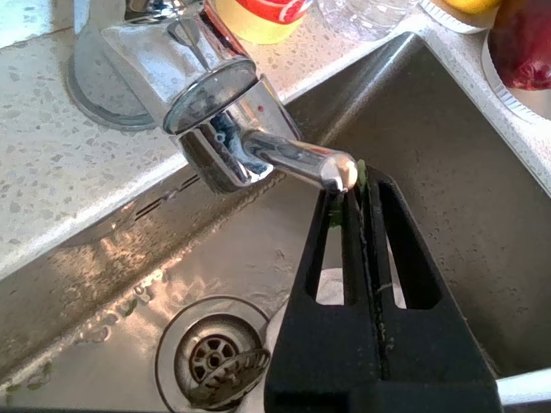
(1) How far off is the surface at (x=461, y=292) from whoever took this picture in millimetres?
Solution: Around 535 millimetres.
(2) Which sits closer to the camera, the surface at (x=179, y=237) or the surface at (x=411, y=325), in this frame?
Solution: The surface at (x=411, y=325).
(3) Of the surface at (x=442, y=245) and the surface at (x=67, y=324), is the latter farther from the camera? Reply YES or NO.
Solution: NO.
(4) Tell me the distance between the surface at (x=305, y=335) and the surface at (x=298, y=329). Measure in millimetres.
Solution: Around 2 millimetres.
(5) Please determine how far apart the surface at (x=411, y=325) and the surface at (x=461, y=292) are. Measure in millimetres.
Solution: Around 511 millimetres.
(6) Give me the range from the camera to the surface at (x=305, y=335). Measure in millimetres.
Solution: Around 81 millimetres.
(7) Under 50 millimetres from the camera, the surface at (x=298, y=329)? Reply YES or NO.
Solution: NO.
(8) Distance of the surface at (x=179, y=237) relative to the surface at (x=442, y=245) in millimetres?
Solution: Around 311 millimetres.
